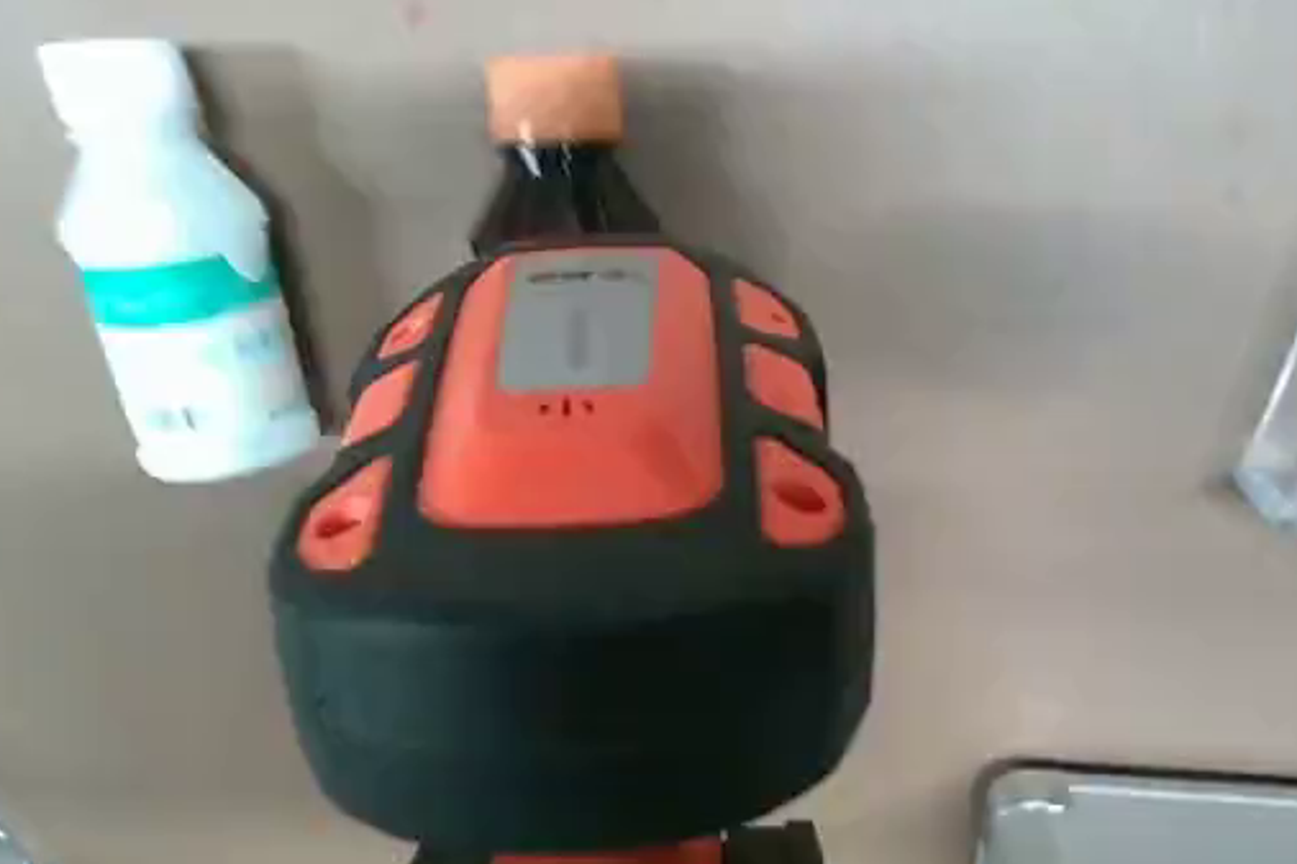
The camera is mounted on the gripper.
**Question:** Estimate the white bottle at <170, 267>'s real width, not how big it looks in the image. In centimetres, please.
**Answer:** approx. 4.2 centimetres

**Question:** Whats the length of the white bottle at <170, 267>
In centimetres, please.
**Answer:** approx. 9.8 centimetres

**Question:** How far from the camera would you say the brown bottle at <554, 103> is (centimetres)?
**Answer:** approx. 20.4 centimetres

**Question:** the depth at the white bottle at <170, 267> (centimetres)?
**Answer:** approx. 22.5 centimetres

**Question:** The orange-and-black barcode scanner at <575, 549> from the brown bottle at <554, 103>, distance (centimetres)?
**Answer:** approx. 15.7 centimetres

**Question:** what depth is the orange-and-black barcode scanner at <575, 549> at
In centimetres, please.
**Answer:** approx. 8.0 centimetres

